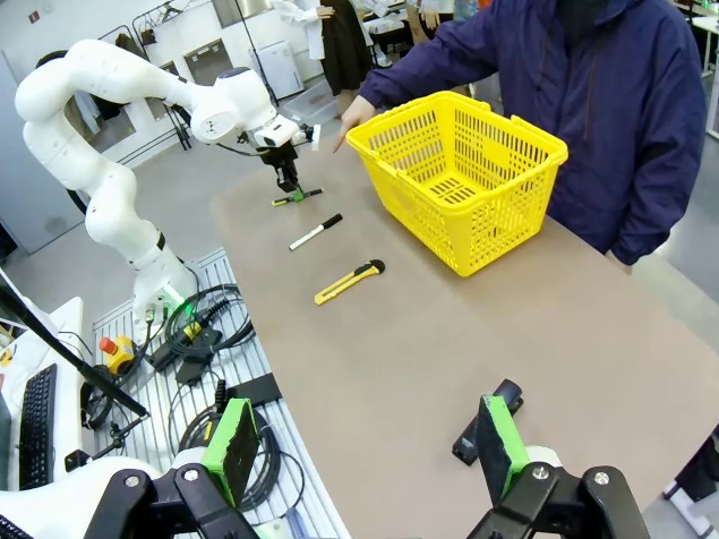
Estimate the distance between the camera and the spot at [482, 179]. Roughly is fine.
81 centimeters
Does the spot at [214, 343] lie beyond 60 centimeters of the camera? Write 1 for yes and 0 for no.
1
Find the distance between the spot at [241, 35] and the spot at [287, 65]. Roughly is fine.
56 centimeters
